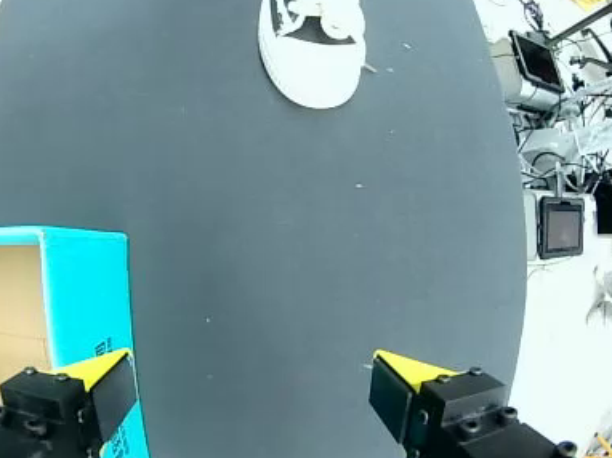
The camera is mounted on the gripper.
How far is the spot at (542, 281) from the spot at (50, 292) in centimetres?
About 172.8 centimeters
Going by depth from the camera, is the spot at (50, 292) the nearer one relative to the spot at (542, 281)? Return a boolean.
True
nearer the camera? the spot at (268, 345) or the spot at (471, 98)
The spot at (268, 345)
What depth does the camera see the spot at (303, 104) at in centimetres?
About 30.7 centimeters
how far apart the spot at (60, 356) and the spot at (471, 98)
In centimetres, please.
About 46.8 centimeters
How far is the spot at (303, 104) to the spot at (268, 345) in centimetres?
About 23.2 centimeters
i need the depth for the spot at (60, 356)
In centimetres, please.
About 14.9 centimeters
